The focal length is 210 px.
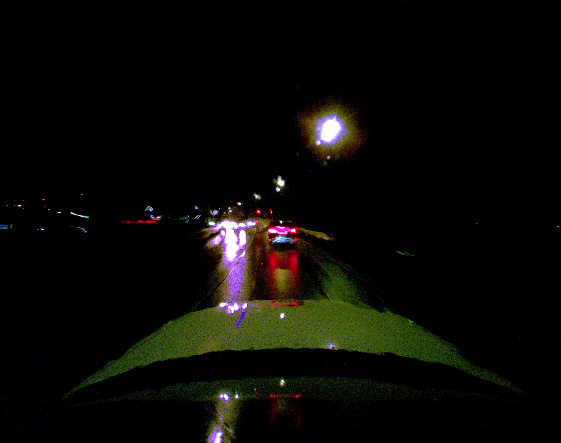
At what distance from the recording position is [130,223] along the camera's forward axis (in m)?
24.6

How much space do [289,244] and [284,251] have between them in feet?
1.79

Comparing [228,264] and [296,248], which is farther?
[296,248]

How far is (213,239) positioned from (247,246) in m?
7.69

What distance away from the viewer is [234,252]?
34.3 feet

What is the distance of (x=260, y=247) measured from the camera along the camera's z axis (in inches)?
457

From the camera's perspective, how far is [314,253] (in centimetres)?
973

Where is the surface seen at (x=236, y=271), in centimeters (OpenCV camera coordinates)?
(-152, 160, 662)

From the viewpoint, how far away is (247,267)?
23.5 feet

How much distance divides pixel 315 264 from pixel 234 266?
2.84 meters

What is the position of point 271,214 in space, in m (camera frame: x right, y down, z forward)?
(-1.93, -0.86, 30.79)

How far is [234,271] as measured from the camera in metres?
6.62

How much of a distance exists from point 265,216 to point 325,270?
80.0ft

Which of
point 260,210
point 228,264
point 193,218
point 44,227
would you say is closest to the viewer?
point 228,264

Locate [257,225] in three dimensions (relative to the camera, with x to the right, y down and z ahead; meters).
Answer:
(-3.84, 0.76, 30.31)

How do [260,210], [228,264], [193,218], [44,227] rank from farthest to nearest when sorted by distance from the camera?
[193,218] → [260,210] → [44,227] → [228,264]

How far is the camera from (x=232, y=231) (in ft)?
112

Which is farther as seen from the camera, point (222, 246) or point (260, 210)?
point (260, 210)

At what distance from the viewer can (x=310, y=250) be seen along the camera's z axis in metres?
10.8

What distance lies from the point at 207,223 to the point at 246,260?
48085mm

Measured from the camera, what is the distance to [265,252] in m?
10.2

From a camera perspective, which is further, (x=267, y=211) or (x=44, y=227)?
(x=267, y=211)

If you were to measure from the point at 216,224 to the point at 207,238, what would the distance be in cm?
1512
